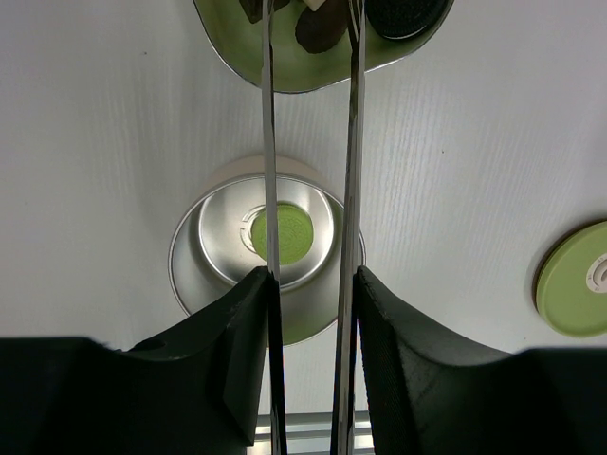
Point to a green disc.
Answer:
[282,234]

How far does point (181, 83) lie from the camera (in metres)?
0.23

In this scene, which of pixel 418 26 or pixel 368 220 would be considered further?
pixel 368 220

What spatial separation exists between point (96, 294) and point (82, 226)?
5.6 cm

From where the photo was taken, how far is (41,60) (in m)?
0.22

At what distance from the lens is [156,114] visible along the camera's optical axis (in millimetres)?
237

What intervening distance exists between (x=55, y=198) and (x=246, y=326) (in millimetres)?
223

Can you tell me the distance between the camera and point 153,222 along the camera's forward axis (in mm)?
264

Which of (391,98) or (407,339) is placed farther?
(391,98)

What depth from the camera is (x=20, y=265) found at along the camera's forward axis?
0.26 meters

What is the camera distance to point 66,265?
0.881ft

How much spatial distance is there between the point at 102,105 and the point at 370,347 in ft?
0.73

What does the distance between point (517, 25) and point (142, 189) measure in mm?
275

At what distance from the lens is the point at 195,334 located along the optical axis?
82 millimetres

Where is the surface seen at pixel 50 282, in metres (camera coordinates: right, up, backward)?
(-0.191, -0.040, -0.271)

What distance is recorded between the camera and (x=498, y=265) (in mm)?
316

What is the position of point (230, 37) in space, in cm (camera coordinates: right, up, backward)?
(-4.4, 11.0, -21.1)

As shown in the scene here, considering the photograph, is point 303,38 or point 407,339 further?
point 303,38
